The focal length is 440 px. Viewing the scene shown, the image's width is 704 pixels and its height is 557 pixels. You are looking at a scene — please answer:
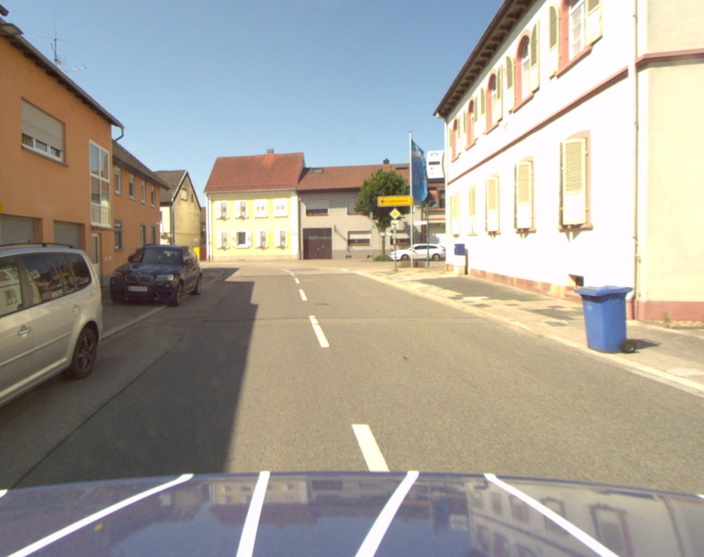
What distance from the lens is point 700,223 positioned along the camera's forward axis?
28.2 feet

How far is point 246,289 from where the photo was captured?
1693 cm

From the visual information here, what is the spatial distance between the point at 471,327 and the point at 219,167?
4274cm

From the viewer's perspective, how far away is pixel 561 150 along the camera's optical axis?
1104 cm

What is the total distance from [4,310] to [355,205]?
135 feet

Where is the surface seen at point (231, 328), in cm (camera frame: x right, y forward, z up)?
(-258, 896, -106)

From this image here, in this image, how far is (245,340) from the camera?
7837 mm

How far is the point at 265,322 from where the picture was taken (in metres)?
9.74

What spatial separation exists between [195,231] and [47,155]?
1597 inches

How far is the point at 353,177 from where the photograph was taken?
150ft

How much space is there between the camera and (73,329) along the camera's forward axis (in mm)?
4555

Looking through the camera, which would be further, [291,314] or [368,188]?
[368,188]

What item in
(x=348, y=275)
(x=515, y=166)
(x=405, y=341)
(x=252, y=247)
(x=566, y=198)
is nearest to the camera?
(x=405, y=341)

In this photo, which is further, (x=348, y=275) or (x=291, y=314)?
(x=348, y=275)

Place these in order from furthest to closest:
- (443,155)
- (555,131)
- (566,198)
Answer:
1. (443,155)
2. (555,131)
3. (566,198)

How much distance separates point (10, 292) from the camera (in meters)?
3.56

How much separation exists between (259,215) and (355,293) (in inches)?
1201

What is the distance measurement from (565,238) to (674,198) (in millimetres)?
3034

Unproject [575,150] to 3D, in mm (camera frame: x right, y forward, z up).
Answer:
(4669, 10561, 2815)

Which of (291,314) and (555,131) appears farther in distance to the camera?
(555,131)

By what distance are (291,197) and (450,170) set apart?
23.2 metres

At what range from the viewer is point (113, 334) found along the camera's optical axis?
775 cm

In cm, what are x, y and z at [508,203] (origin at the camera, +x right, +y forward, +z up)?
(480, 1528, 246)
